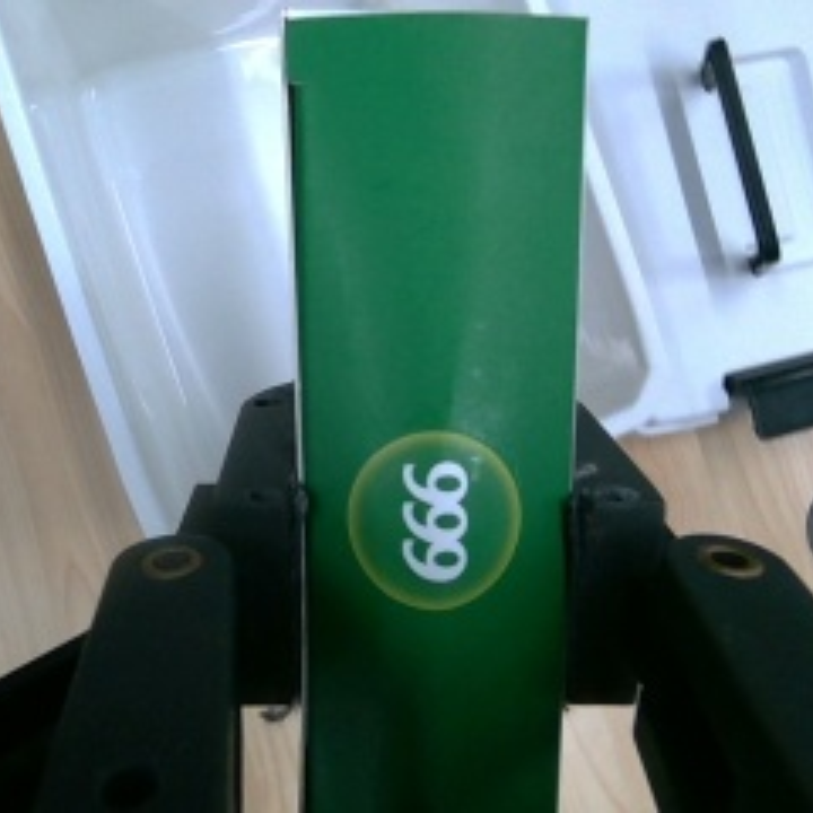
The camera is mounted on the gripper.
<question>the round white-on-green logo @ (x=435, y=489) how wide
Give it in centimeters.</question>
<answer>Roughly 1.8 cm</answer>
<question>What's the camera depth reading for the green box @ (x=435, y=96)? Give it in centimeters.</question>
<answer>Roughly 7.3 cm</answer>
